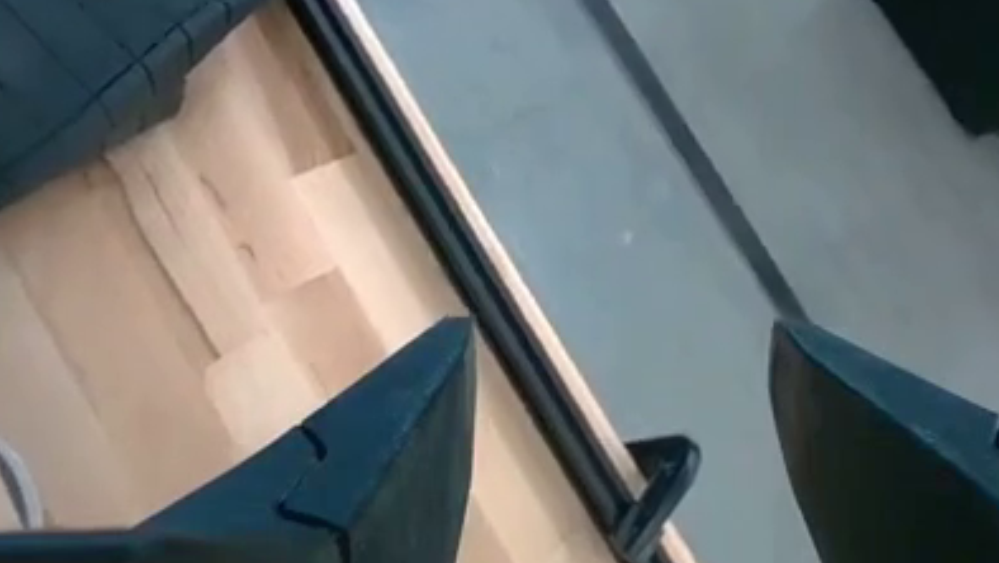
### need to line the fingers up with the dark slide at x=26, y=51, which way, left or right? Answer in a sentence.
It's left for the dark slide at x=26, y=51.

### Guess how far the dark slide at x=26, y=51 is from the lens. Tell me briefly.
Roughly 341 mm.

